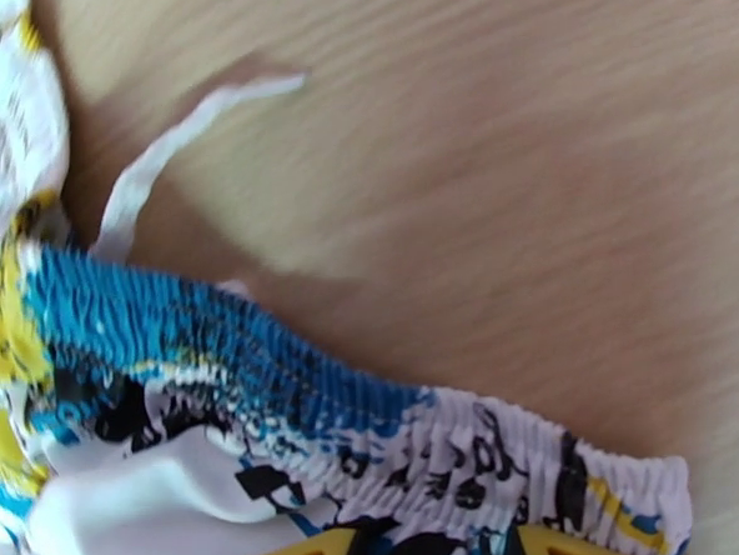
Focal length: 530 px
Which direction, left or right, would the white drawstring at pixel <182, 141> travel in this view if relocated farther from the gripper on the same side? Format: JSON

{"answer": "left"}

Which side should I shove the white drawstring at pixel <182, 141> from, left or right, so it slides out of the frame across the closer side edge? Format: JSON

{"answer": "right"}

